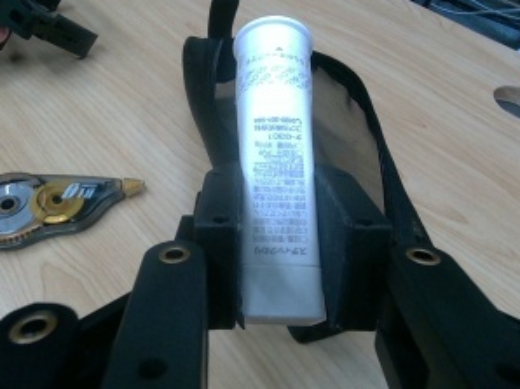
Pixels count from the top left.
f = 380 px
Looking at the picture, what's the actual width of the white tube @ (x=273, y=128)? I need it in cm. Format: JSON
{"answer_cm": 2.0}

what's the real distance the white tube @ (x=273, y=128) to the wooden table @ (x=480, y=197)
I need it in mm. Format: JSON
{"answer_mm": 227}

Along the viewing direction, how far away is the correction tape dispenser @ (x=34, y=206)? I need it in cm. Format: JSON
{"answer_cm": 22.1}

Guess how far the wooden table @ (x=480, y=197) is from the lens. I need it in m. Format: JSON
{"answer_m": 0.268}

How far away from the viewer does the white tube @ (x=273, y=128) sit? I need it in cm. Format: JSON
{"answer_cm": 11.2}

